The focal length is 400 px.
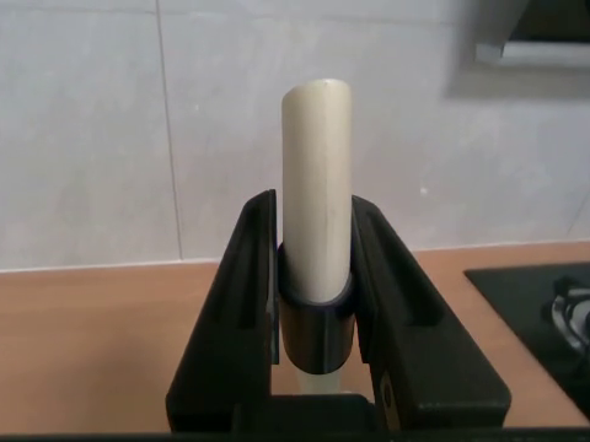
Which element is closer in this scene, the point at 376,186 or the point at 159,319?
the point at 159,319

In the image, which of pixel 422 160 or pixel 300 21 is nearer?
pixel 300 21

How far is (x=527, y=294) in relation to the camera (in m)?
0.722

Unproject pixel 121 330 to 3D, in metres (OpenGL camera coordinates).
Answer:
(-0.243, -0.153, -0.544)

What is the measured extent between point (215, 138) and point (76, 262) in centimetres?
33.5

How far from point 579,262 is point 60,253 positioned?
99.8 cm

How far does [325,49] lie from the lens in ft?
1.832

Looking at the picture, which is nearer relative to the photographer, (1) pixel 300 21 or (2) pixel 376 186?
(1) pixel 300 21

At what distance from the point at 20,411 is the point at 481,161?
77.8cm

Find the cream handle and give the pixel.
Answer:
[317,160]

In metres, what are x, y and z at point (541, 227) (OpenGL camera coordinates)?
(0.528, -0.015, -0.868)

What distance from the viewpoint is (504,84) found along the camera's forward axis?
64.6cm

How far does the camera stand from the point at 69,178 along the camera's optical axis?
592 mm

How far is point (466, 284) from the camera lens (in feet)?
2.398

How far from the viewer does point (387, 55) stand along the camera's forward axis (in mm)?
582

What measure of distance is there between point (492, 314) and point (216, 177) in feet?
1.660

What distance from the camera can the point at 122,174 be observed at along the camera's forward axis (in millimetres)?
606

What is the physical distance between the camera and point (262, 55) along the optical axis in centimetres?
54.7
